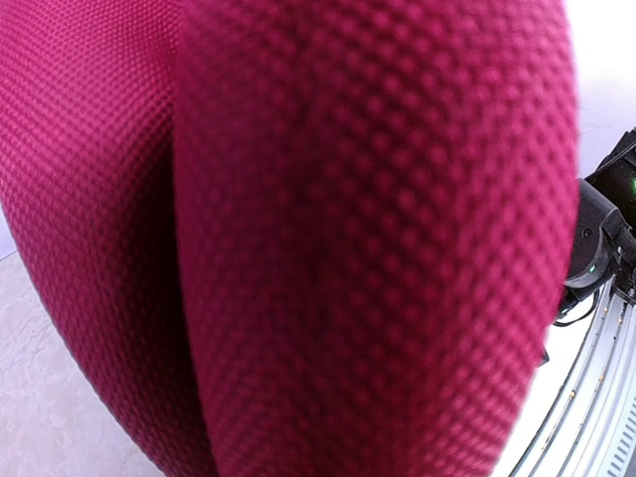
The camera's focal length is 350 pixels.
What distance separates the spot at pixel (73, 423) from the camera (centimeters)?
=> 27.5 centimeters
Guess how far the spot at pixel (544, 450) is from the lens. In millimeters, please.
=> 259 millimeters
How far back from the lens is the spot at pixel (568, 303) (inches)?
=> 9.7 inches
